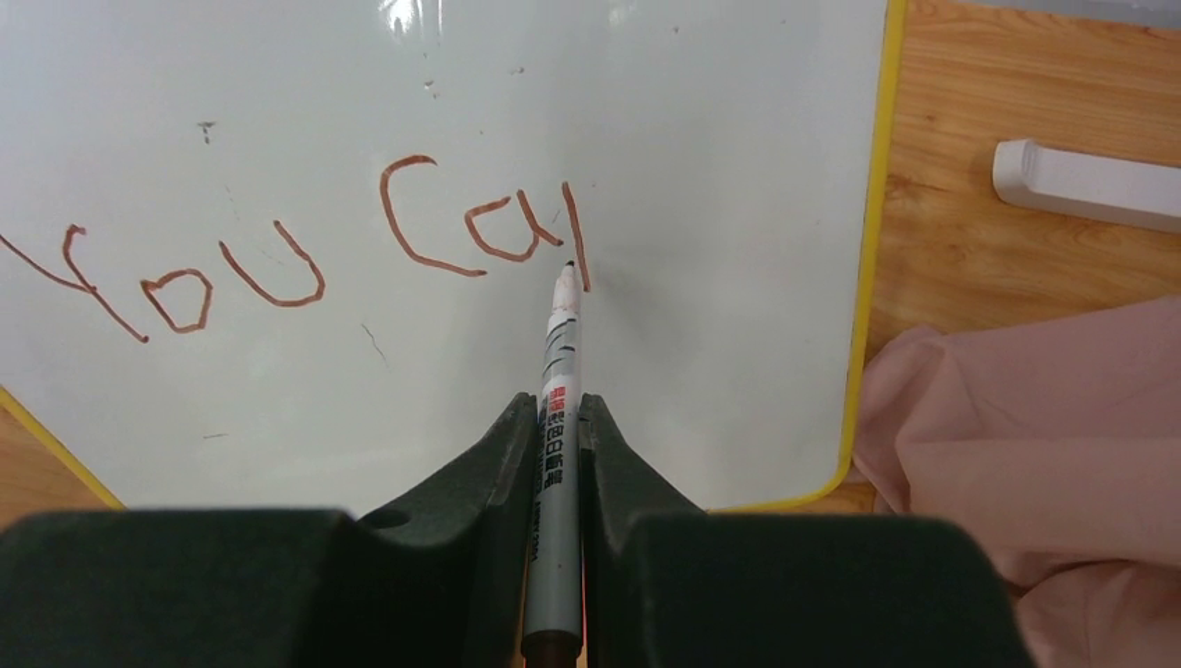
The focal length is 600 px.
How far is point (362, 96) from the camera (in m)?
0.180
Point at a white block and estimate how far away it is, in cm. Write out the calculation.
Pixel: (1075, 184)
Edges: (1083, 216), (1094, 157)
Size in the image = √((1094 - 1083)² + (216 - 157)²) = 60 px
Real size ≈ 3.3 cm
Depth = focal length × real size / size in the image = 600 × 3.3 / 60 = 33.0 cm
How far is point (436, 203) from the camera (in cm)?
20.0
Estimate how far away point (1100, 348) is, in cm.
28.3
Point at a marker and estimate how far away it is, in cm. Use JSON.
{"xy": [563, 553], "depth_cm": 9.8}
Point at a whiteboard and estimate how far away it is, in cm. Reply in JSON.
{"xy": [263, 355], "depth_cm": 23.3}
